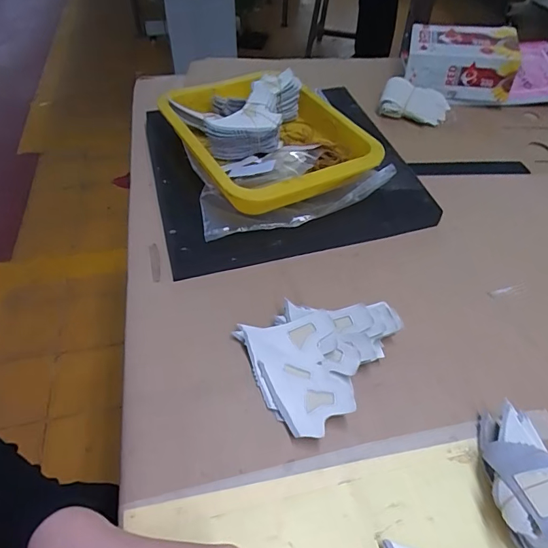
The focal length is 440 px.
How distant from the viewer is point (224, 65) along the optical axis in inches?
29.45

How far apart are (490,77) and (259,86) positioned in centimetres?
34.3

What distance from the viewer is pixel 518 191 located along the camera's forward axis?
21.37 inches

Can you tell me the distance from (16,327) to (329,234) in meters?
1.177

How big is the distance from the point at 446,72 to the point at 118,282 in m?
1.019

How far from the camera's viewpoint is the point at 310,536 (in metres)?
0.298

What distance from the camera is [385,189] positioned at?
50.2cm

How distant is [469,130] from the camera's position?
2.003 ft

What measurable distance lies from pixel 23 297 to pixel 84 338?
0.243m

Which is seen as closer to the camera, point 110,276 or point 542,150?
point 542,150

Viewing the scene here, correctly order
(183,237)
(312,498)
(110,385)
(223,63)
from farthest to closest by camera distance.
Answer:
(110,385), (223,63), (183,237), (312,498)

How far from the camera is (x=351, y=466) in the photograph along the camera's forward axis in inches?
12.97

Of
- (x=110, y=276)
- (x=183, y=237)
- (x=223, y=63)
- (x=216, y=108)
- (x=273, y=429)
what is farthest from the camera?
(x=110, y=276)

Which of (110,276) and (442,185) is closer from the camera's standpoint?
(442,185)

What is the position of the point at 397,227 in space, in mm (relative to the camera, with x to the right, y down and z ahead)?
(136, -51, 480)

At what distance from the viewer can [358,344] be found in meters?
0.374

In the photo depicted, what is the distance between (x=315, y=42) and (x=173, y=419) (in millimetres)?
2070

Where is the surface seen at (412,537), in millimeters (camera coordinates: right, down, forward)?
(96, 181, 300)

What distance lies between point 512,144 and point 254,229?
1.285 feet

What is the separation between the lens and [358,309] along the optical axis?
39.1 cm

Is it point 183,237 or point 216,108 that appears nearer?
point 183,237

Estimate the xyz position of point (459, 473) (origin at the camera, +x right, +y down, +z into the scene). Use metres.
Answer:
(0.140, 0.150, 0.329)

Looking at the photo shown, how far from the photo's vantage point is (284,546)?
0.295 meters
